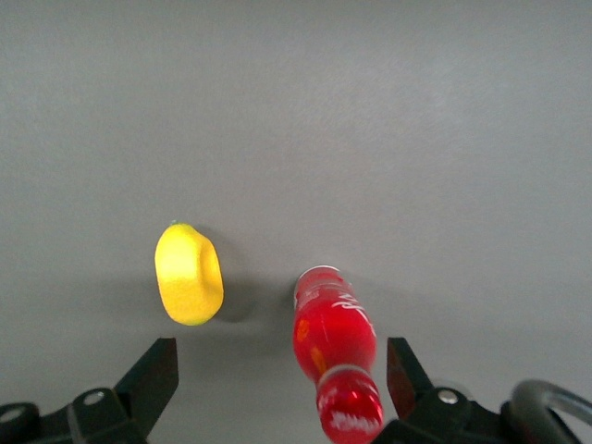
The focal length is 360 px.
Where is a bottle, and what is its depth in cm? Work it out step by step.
Position in the image: (333, 343)
Edges: (297, 359), (376, 352)
Size in pixels = sqrt((376 - 297)^2 + (359 - 352)^2) = 79 px
True size ≈ 4.4 cm
Distance = focal length * true size / size in pixels = 360 * 4.4 / 79 = 20.1 cm
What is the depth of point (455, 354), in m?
0.329
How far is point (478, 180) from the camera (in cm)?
31.7
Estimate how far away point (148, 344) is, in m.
0.318
